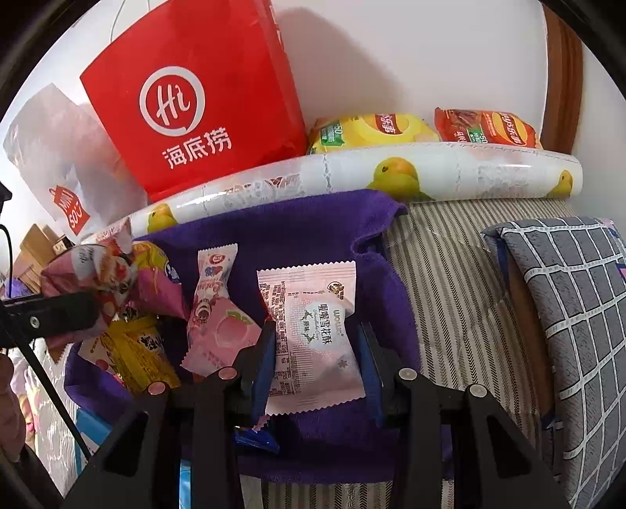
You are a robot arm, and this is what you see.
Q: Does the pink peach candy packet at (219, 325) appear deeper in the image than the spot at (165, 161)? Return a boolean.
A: false
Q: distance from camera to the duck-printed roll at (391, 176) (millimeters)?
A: 192
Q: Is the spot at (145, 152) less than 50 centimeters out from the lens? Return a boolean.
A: true
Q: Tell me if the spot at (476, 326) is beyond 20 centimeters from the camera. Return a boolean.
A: false
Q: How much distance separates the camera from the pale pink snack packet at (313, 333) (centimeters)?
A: 10.6
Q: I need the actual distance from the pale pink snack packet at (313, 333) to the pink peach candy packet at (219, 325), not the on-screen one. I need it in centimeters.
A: 6.6
